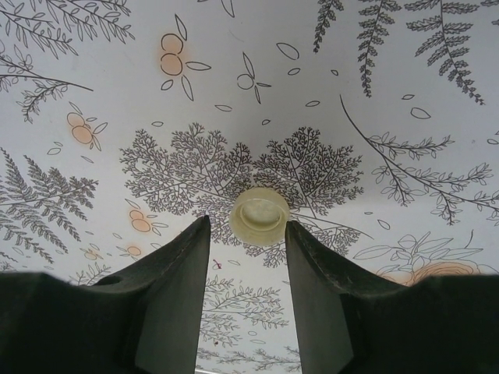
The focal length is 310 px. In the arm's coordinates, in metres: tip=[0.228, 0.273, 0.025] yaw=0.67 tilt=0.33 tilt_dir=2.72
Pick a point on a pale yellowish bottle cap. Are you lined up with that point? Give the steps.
Pale yellowish bottle cap: pixel (259, 217)
Going straight down, the gripper lands at: (251, 211)
Gap right in the image ≈ 0.005 m
Gap up in the image ≈ -0.004 m
Image right, in the arm's axes = (cos(yaw), sin(yaw)) = (cos(0.67), sin(0.67)) = (0.784, 0.621)
Image up, in the arm's axes = (-sin(yaw), cos(yaw)) = (-0.621, 0.784)
Move = gap right × image right + gap up × image up = 0.005 × (0.784, 0.621) + (-0.004) × (-0.621, 0.784) = (0.006, 0.000) m
New position = tip + move = (0.228, 0.273) + (0.006, 0.000) = (0.234, 0.273) m
Length of the move = √(0.006² + 0.000²) = 0.006 m
Lined up (within 0.02 m)? 0.006 < 0.02, so yes
